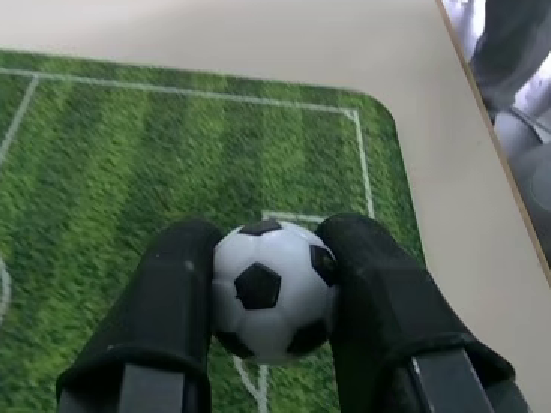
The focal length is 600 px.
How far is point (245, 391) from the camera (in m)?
0.127
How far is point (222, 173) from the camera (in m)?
0.174
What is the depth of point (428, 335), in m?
0.065
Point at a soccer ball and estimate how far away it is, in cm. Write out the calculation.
Position in the image: (269, 289)
Endpoints: (274, 221), (274, 364)
Size in the image = 364 − 221 = 143 px
Actual size ≈ 2.1 cm
Depth = focal length × actual size ÷ size in the image = 600 × 2.1 ÷ 143 = 8.8 cm
